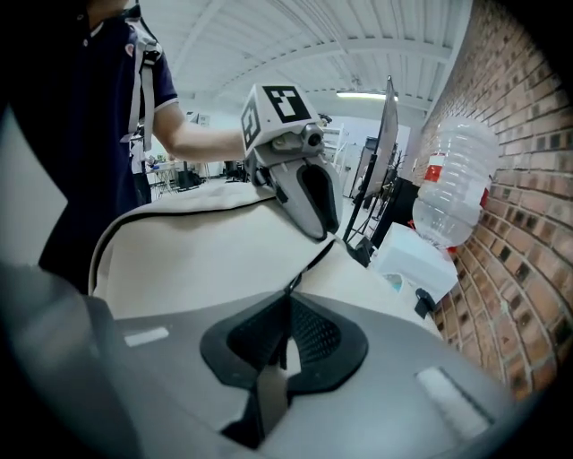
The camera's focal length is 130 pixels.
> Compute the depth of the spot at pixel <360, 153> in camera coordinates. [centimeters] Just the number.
335.0
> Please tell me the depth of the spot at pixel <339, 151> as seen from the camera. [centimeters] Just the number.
281.0
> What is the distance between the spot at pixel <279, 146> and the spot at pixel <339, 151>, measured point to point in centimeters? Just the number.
336.9
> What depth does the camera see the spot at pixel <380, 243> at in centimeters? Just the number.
96.8
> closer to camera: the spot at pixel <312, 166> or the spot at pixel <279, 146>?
spot at pixel <279, 146>
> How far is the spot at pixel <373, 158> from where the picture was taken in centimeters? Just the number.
70.6
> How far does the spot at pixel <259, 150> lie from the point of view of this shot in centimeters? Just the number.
13.5
